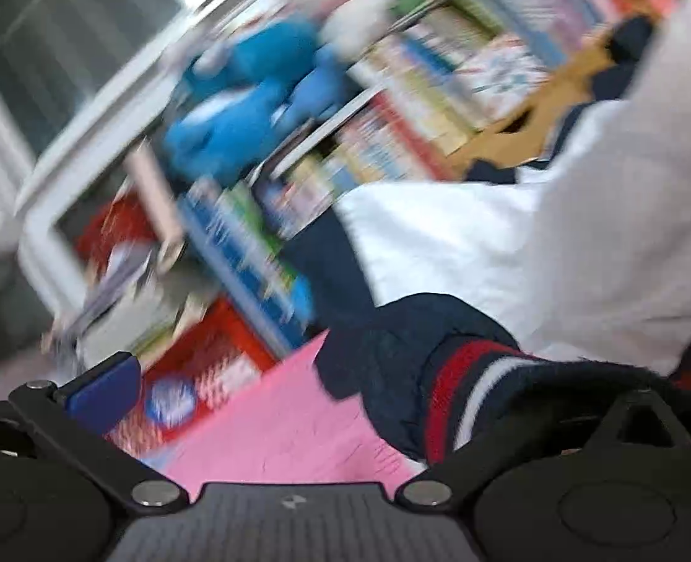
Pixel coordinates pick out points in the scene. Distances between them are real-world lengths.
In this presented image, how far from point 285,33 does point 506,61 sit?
12.51 inches

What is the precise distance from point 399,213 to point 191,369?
1.414ft

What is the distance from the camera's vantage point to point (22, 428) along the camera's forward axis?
0.073 m

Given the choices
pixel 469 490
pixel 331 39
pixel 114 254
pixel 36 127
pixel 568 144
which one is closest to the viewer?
pixel 469 490

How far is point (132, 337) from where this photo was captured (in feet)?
1.921

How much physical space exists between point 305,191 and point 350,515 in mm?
605

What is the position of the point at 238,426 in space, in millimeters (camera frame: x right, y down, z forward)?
(-125, 176, 526)

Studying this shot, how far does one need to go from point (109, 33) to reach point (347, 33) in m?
0.589

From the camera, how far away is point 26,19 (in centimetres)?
81.3

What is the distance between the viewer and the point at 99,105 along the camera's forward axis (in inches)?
30.08

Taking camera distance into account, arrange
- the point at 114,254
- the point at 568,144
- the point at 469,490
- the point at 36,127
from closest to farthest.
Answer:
the point at 469,490
the point at 568,144
the point at 114,254
the point at 36,127

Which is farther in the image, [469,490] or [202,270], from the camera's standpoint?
[202,270]

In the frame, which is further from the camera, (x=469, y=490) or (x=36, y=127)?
(x=36, y=127)

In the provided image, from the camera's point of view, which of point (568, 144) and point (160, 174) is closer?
point (568, 144)

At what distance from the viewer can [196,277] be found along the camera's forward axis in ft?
2.063

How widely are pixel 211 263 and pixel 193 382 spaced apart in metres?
0.179

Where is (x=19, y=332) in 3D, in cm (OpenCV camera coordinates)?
(-59.5, 10.7, 69.6)

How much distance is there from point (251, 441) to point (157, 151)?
44.2 cm

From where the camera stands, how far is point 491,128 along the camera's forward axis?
1.947 feet

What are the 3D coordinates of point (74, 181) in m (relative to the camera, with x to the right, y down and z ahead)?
(-0.548, -0.197, 0.809)

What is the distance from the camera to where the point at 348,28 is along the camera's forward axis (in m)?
0.633

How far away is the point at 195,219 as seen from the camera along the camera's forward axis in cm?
60.9

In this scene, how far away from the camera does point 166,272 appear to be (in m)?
0.608
